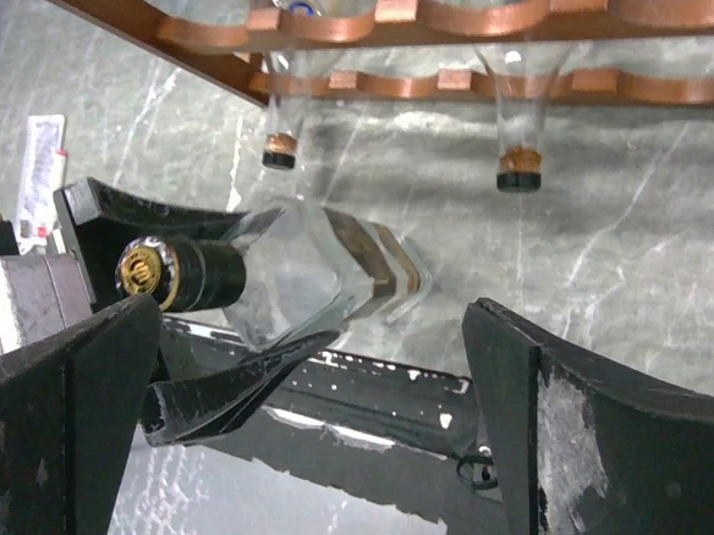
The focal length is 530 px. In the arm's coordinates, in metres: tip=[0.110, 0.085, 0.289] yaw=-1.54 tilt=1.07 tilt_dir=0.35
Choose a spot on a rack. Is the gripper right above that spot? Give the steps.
Rack: pixel (416, 25)
Spot straight below the gripper: (514, 301)
Gap right in the image: about -0.020 m
Gap up in the image: about 0.155 m
Image right, in the arm's axes = (cos(yaw), sin(yaw)) = (cos(-1.54), sin(-1.54)) = (0.031, -1.000)
Image up, in the arm's axes = (-sin(yaw), cos(yaw)) = (1.000, 0.031)
Move = gap right * image right + gap up * image up = -0.020 * (0.031, -1.000) + 0.155 * (1.000, 0.031) = (0.154, 0.025) m
Goal = tip + move = (0.110, 0.085) + (0.154, 0.025) = (0.264, 0.110) m
Distance to move = sqrt(0.154^2 + 0.025^2) = 0.156 m
Lined up (within 0.02 m)? 0.156 >= 0.02, so no
